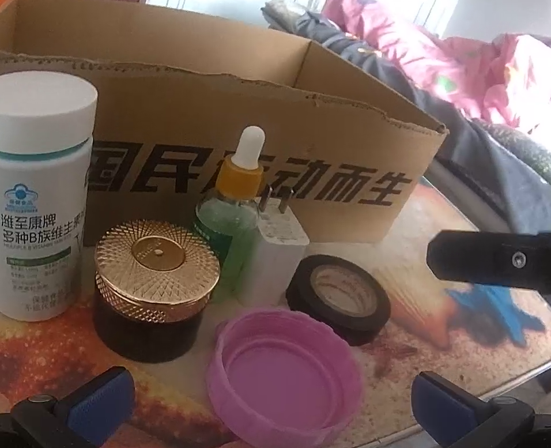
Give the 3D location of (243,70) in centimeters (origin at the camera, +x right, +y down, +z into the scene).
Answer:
(-3.2, -15.9, 42.4)

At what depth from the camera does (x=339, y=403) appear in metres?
0.194

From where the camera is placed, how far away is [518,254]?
0.455 feet

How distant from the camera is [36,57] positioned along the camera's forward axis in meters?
0.157

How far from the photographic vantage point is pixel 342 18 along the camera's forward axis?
1.085 metres

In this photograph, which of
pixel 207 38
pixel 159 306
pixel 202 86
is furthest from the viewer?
pixel 207 38

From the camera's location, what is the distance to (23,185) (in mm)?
139

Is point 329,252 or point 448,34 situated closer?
point 329,252

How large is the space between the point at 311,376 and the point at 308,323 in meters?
0.027

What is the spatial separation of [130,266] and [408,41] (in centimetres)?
99.4

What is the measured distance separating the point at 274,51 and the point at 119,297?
13.37 inches

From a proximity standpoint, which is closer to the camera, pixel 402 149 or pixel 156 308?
pixel 156 308

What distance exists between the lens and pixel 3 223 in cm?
14.5

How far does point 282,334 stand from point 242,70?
30.1 cm

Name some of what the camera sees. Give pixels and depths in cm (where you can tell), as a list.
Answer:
- open cardboard box [271, 179]
- white charger plug [277, 251]: 22.0 cm
- white pill bottle [32, 203]: 14.5 cm
- black tape roll [338, 298]: 25.8 cm
- pink lid [285, 384]: 19.9 cm
- green dropper bottle [234, 214]: 20.7 cm

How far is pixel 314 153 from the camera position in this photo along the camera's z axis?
10.15 inches

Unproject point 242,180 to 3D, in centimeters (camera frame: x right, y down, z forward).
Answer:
(-1.5, -2.0, 19.8)

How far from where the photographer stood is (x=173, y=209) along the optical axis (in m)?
0.243
